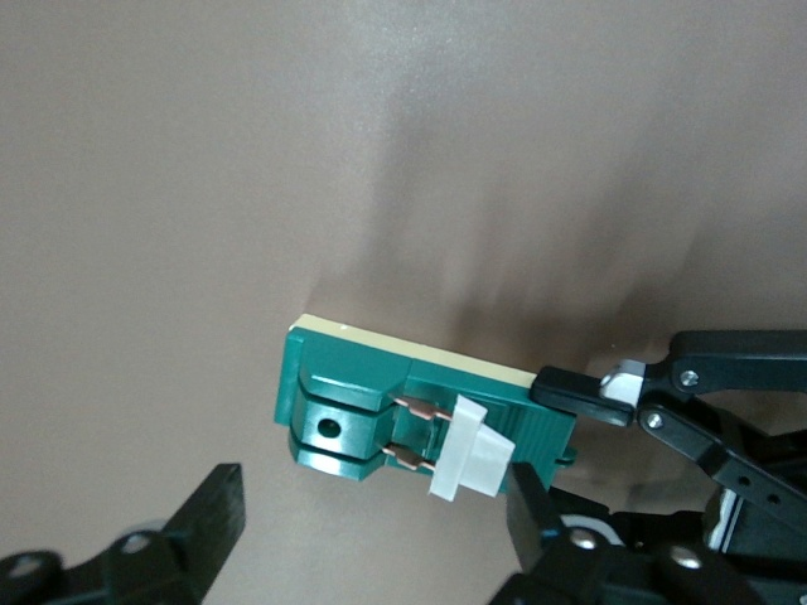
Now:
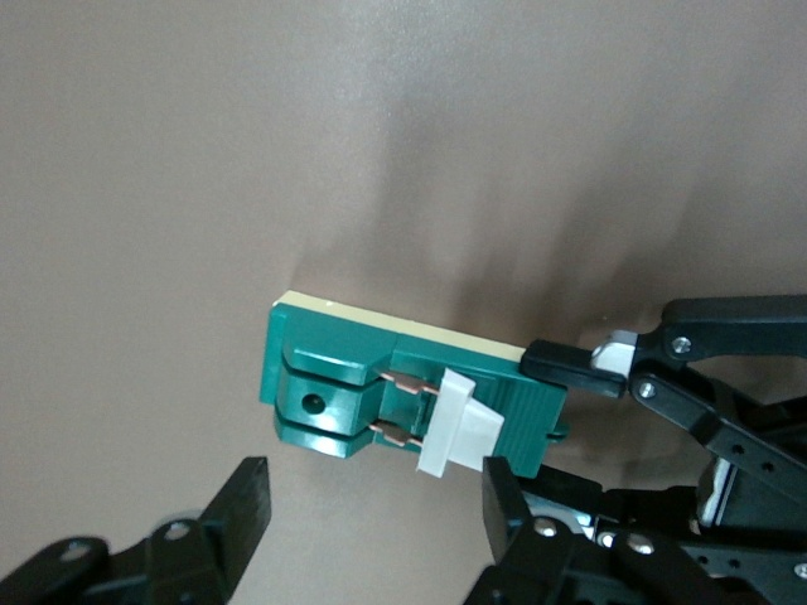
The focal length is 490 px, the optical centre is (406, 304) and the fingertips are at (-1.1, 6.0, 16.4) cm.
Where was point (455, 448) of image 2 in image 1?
[467, 473]
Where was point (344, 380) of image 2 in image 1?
[360, 405]
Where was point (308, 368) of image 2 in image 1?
[324, 394]
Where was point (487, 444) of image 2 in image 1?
[497, 469]
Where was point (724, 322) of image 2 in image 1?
[731, 357]
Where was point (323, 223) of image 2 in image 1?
[339, 248]
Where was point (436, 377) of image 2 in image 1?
[449, 403]
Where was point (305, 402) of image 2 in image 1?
[321, 426]
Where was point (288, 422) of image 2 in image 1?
[303, 445]
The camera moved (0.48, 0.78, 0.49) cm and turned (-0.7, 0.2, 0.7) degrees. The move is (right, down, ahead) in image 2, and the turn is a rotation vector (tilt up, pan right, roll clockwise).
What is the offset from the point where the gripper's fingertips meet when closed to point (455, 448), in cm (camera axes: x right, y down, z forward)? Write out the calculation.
In image 1: (467, 473)
Lens distortion: small
Without the rotation = (467, 473) rotated by (0.7, -0.2, -0.7) degrees = (467, 466)
Disparity in y = 466 - 448 = 18 px
Pixels from centre = 466 - 304 = 162 px
Depth = (focal length * move down - pixels from centre * move ahead) / disparity = (490 * 0.78 - 162 * 0.49) / 18 = (382.2 - 79.38) / 18 = 302.82 / 18 = 16.8 cm
Right of the camera = (x - centre x) * depth / focal length = (455 - 406) * 16.8 / 490 = 1.7 cm
Down from the camera = (y - centre y) * depth / focal length = (448 - 304) * 16.8 / 490 = 4.9 cm
From the fingertips = (right, down, depth) - fingertips = (1.7, 4.9, 16.8) - (-1.1, 6.0, 16.4) = (2.8, -1.1, 0.4) cm
Between the fingers? maybe
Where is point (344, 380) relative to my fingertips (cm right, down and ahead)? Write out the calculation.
In image 1: (360, 405)
Lens distortion: small
Without the rotation = (360, 405) rotated by (0.7, -0.2, -0.7) degrees = (360, 399)
Disparity in y = 399 - 380 = 19 px
Pixels from centre = 399 - 304 = 95 px
Depth = (focal length * move down - pixels from centre * move ahead) / disparity = (490 * 0.78 - 95 * 0.49) / 19 = (382.2 - 46.55) / 19 = 335.65 / 19 = 17.7 cm
Right of the camera = (x - centre x) * depth / focal length = (344 - 406) * 17.7 / 490 = -2.2 cm
Down from the camera = (y - centre y) * depth / focal length = (380 - 304) * 17.7 / 490 = 2.7 cm
From the fingertips = (right, down, depth) - fingertips = (-2.2, 2.7, 17.7) - (-1.1, 6.0, 16.4) = (-1.1, -3.3, 1.3) cm
Between the fingers? no
